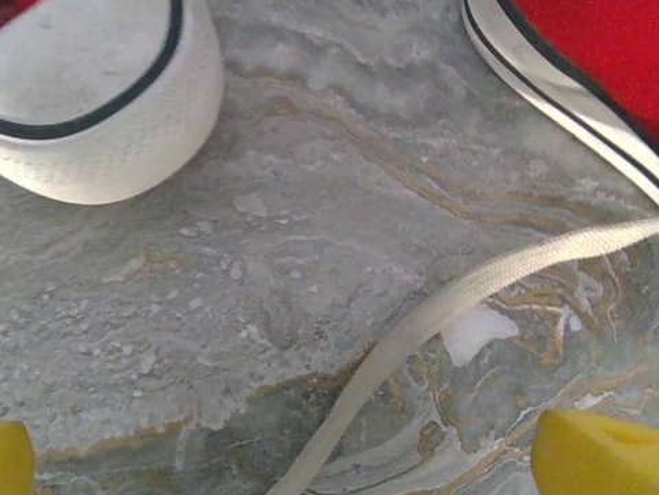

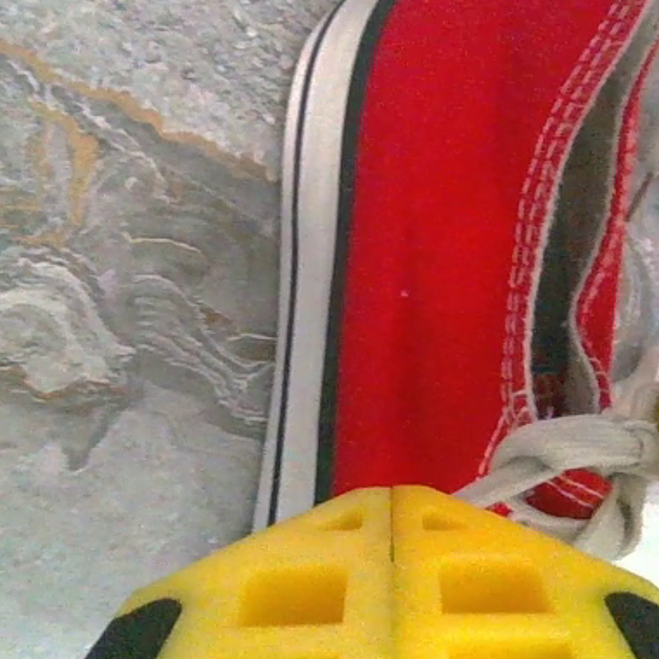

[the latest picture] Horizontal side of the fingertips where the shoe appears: right
